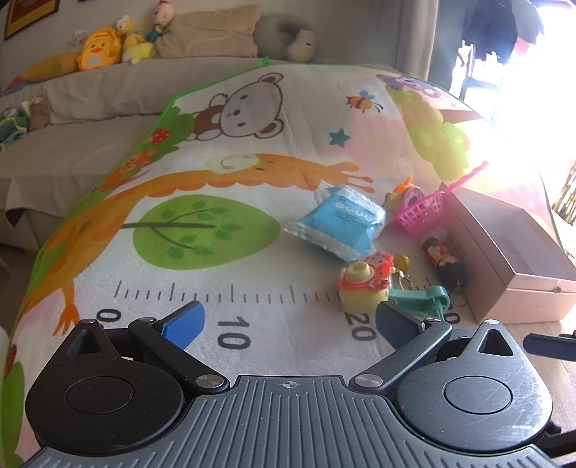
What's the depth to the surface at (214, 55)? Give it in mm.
Estimated at 947 mm.

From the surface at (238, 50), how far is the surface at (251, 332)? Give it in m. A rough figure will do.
My estimate is 1.19 m.

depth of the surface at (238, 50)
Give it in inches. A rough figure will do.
Roughly 38 in from the viewpoint.

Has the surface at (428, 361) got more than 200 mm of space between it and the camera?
no

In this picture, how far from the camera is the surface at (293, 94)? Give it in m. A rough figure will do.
Roughly 0.59 m from the viewpoint.

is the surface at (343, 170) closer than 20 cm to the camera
no

